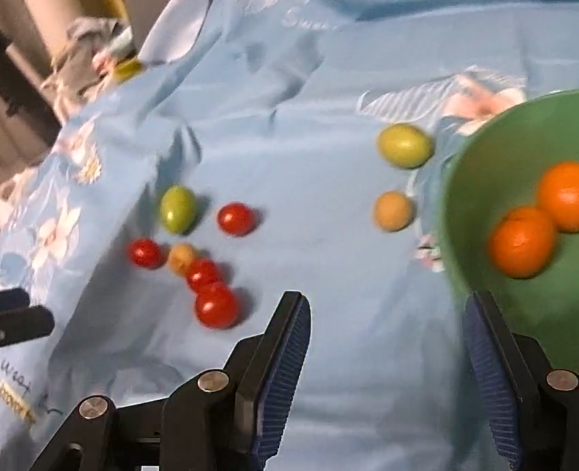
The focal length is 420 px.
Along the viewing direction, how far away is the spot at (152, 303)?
roughly 12.7 in
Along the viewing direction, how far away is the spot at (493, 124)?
roughly 8.1 in
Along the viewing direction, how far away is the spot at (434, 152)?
roughly 11.8 in
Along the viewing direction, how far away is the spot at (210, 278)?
roughly 11.8 in
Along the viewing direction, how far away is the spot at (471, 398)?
roughly 7.2 in
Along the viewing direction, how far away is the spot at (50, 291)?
roughly 15.0 in
